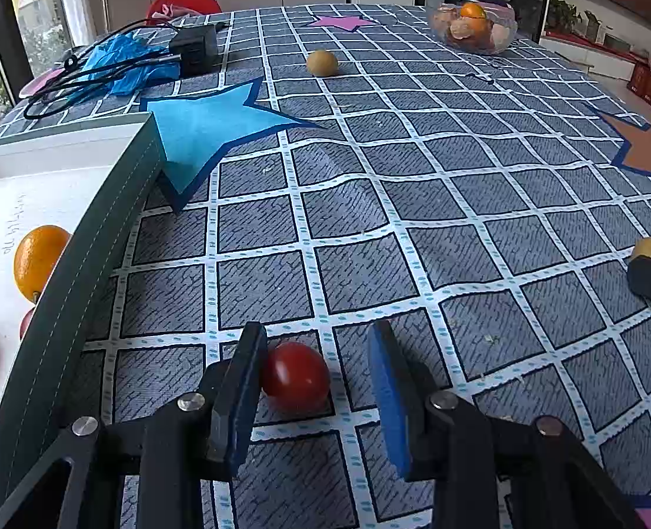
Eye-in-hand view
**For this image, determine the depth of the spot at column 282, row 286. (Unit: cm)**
14.5

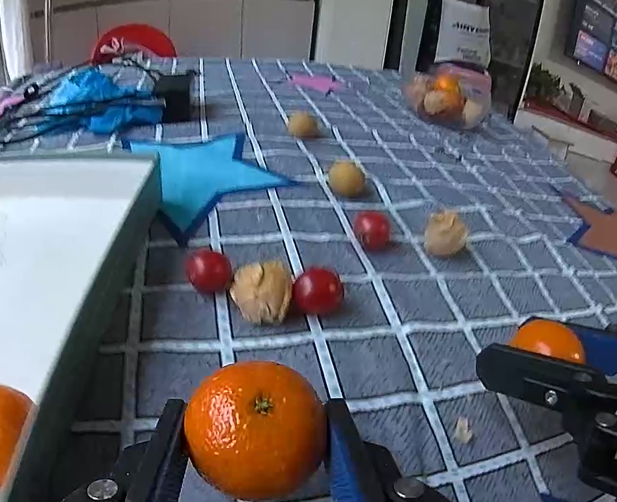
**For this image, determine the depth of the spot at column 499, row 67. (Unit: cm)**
202.1

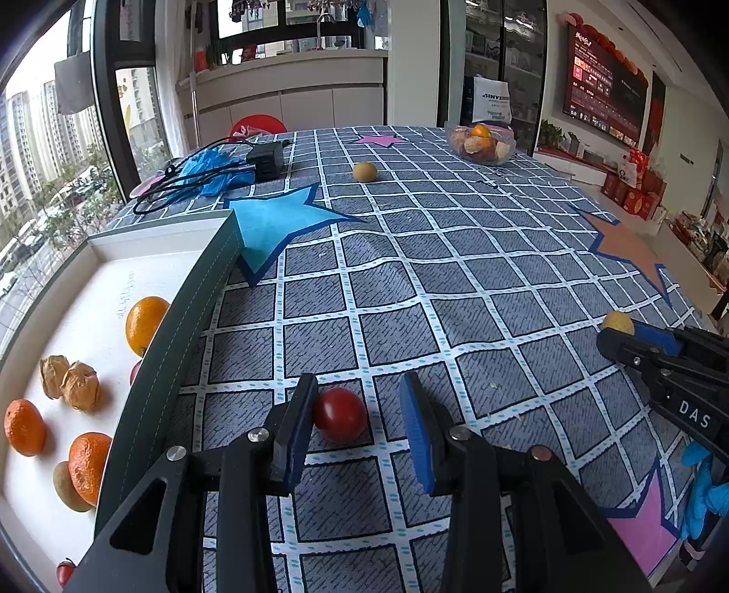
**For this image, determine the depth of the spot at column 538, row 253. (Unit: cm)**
20.0

